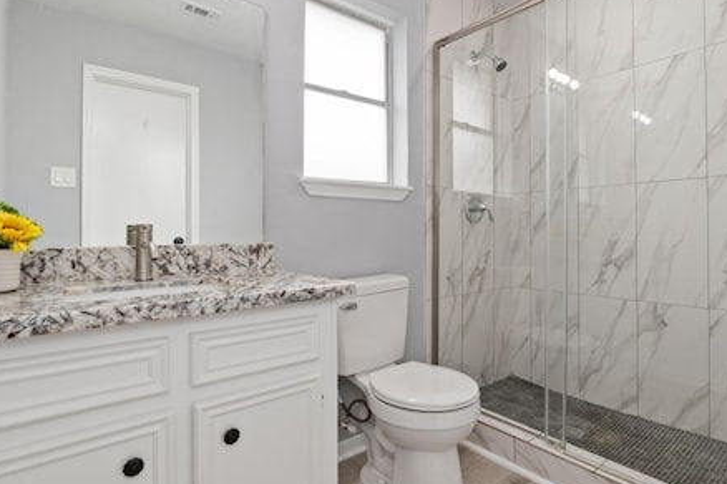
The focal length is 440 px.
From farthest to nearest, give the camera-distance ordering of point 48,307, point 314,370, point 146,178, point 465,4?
point 465,4 → point 146,178 → point 314,370 → point 48,307

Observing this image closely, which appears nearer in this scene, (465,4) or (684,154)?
(684,154)

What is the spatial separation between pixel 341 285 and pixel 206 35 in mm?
1072

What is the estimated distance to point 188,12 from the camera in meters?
1.58

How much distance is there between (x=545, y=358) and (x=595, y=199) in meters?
0.84

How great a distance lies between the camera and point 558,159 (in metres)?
2.09

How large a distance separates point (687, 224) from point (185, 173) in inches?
86.3

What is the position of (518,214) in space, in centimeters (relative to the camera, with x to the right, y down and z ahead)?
(83, -15, 227)

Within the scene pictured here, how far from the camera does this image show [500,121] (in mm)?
2361

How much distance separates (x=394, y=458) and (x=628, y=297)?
141cm

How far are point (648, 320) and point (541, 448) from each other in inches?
34.2

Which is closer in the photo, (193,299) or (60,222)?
(193,299)

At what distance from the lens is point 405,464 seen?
160cm

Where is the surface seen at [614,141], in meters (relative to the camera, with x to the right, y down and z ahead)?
(1.28, -0.51, 2.12)

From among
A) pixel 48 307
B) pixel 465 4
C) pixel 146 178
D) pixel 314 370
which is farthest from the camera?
pixel 465 4

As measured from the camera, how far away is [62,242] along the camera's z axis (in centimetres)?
138

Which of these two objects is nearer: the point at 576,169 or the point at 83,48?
the point at 83,48

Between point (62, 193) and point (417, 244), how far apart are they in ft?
4.92

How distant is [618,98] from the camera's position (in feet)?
6.91

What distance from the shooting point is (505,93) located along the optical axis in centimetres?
234

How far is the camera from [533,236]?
220 cm

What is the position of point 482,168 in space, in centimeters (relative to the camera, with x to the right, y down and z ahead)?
(67, -41, 238)

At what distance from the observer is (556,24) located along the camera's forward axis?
2003 mm
